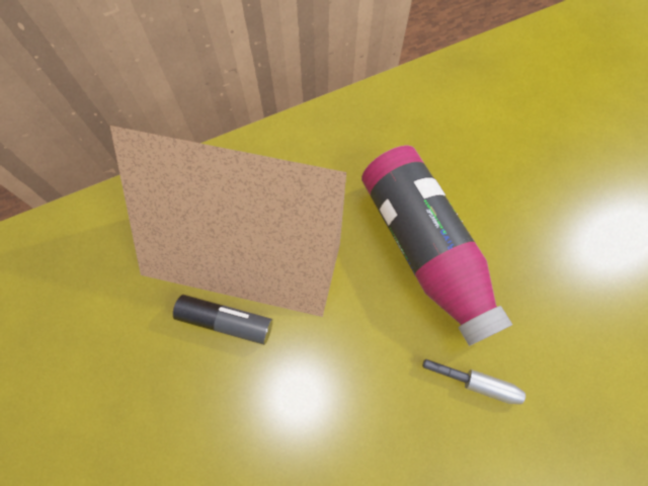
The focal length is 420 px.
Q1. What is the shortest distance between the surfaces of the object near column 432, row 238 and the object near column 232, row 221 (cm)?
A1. 3.3 centimeters.

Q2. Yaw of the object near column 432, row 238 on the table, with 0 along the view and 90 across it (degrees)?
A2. 24 deg.

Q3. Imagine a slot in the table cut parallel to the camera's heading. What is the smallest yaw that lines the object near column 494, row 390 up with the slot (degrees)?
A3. 71 deg.

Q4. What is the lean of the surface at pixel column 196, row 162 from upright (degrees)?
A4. 30 deg.

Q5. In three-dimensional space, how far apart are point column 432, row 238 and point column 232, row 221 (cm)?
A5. 12.8 centimeters.

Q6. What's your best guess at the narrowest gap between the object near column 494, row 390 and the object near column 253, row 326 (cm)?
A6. 10.4 centimeters.

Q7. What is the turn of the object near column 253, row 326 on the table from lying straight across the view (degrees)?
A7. 15 deg.

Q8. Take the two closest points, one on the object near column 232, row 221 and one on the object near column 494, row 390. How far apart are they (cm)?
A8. 7.4 centimeters.

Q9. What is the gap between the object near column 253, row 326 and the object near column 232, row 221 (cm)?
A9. 1.1 centimeters.

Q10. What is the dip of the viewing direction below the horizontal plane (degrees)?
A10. 67 deg.

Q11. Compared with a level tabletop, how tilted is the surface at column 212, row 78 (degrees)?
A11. 90 deg.

